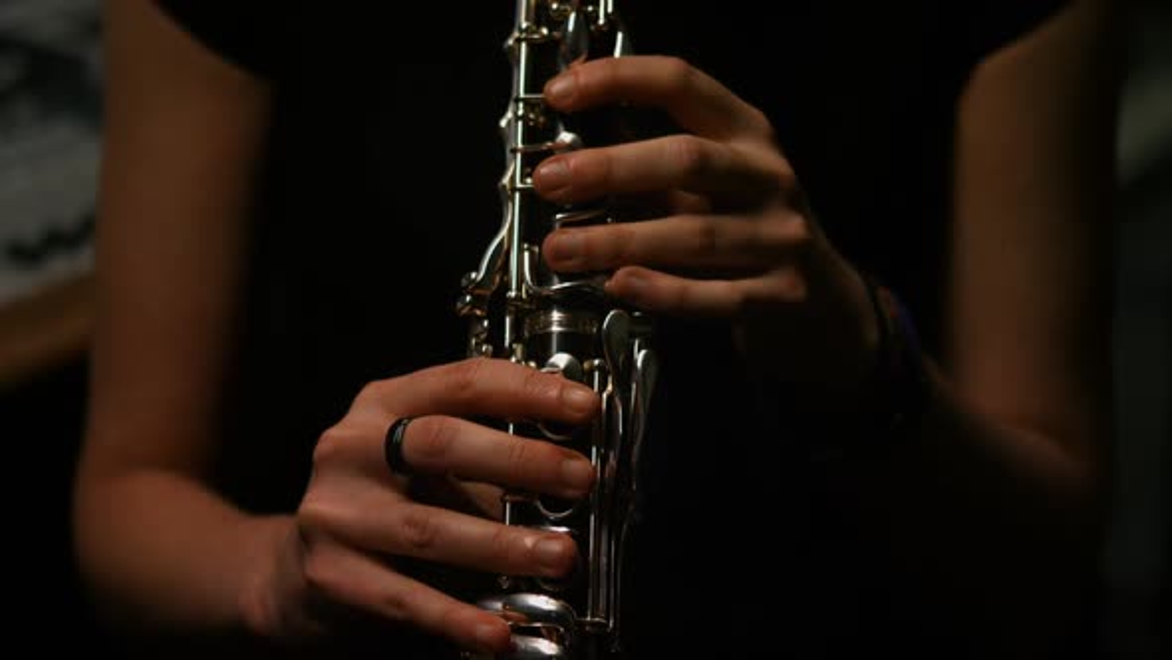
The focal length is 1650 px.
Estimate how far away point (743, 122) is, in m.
0.520
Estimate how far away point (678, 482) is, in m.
0.617
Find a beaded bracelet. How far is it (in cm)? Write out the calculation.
Pixel: (882, 386)
Opposite edges: (861, 456), (906, 309)
Apparent span = sqrt((906 - 861)^2 + (456 - 309)^2) = 154 px
Physical span ≈ 5.5 cm
Depth = focal length * physical span / apparent span = 1650 * 5.5 / 154 = 58.9 cm
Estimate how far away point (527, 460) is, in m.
0.497
